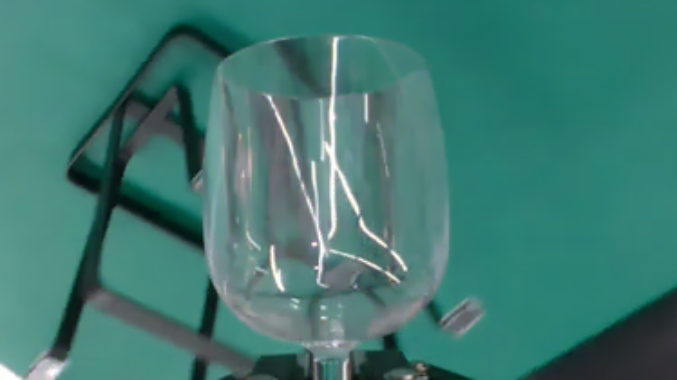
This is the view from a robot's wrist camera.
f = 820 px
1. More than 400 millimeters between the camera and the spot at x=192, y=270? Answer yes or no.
yes
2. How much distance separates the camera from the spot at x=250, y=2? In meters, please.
0.453
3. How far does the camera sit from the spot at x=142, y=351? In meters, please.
0.613
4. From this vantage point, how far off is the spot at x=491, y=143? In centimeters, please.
53.0
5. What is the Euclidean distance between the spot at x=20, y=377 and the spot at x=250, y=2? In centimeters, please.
34.1
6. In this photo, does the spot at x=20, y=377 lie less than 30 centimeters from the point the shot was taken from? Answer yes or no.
no
